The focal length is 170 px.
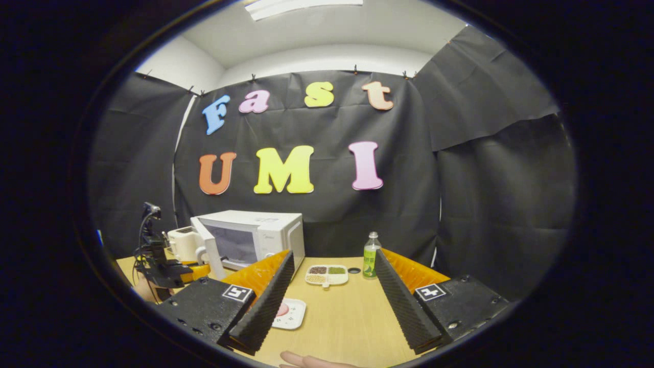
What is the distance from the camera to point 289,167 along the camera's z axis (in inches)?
34.12

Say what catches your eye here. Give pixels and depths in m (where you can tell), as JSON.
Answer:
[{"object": "dish", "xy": [327, 274], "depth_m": 0.528}, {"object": "tray", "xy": [292, 313]}, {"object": "microwave", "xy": [276, 230], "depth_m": 0.441}, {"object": "door", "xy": [207, 248], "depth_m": 0.274}]

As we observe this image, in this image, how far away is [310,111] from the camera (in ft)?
2.897

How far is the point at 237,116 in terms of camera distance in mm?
876

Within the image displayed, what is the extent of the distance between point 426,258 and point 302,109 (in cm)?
129.5

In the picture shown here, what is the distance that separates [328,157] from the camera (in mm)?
860

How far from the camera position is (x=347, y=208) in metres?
0.822

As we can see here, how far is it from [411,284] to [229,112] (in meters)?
1.295

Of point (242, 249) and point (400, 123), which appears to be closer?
point (242, 249)

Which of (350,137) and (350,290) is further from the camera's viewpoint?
(350,137)

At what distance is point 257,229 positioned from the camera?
0.459 meters

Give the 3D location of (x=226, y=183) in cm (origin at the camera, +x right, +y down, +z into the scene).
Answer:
(-62.6, -2.6, 85.4)

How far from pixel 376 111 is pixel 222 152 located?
1018 mm

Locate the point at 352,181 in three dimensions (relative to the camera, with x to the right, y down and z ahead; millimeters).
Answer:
(121, -37, 830)

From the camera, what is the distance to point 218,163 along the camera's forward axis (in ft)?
2.827

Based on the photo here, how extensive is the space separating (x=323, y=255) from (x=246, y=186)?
0.622 m

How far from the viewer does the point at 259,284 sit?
3.23 inches
